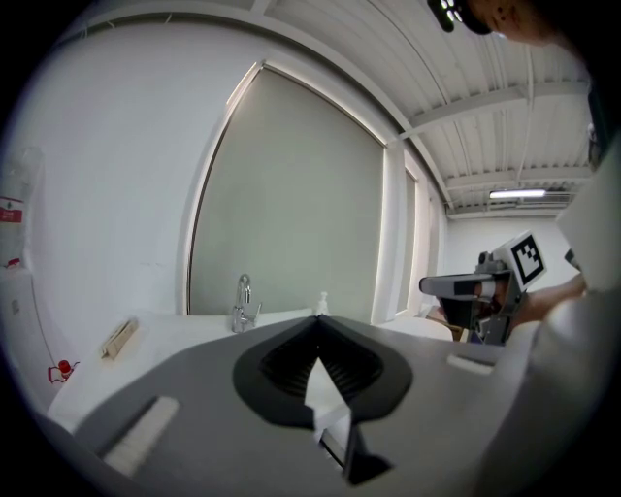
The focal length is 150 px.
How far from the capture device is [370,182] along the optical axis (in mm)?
1290

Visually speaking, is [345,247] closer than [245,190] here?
No

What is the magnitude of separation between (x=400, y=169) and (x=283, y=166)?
134.0 centimetres

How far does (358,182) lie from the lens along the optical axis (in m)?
1.19

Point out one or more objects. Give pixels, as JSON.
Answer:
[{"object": "faucet", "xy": [242, 301]}]

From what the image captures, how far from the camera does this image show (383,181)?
1439 millimetres

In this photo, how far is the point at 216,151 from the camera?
0.60 meters

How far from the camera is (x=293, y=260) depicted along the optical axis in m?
0.87

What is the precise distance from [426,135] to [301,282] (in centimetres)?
236.4

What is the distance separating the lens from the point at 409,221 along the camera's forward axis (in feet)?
5.96

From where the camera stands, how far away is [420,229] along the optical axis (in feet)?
6.31

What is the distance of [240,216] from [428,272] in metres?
3.05

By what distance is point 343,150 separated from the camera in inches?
42.94

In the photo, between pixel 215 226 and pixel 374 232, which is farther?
pixel 374 232

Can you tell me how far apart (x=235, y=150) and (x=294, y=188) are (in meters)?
0.40

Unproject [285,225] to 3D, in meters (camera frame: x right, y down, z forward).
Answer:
(-0.154, -0.127, 0.837)

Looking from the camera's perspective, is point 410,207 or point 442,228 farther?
point 442,228

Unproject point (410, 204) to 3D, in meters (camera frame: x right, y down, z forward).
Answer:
(1.438, -0.632, 1.856)
